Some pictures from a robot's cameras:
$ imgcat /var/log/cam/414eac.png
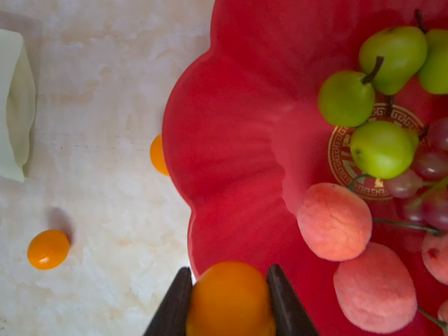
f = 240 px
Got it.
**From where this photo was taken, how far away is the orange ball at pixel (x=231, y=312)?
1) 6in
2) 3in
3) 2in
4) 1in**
2

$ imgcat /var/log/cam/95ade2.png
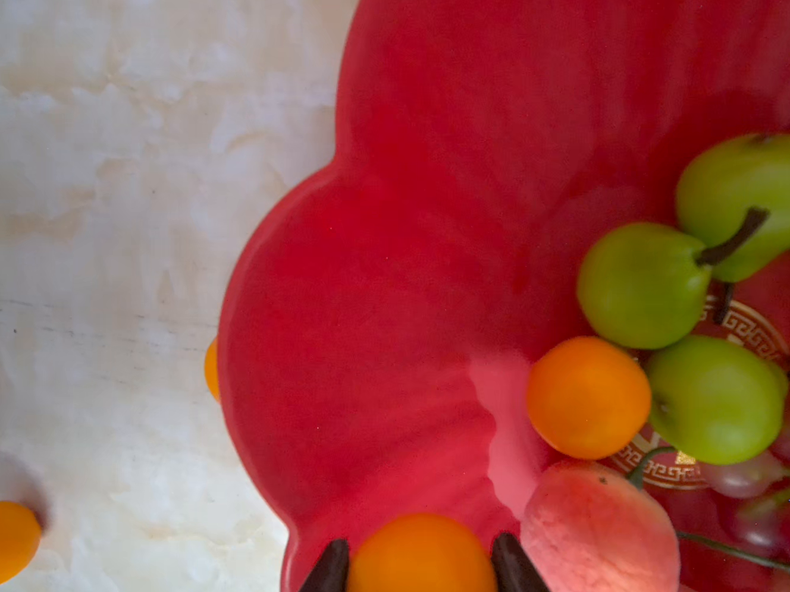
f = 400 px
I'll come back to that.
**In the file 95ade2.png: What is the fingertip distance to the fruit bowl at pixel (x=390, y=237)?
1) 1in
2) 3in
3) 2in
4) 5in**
2

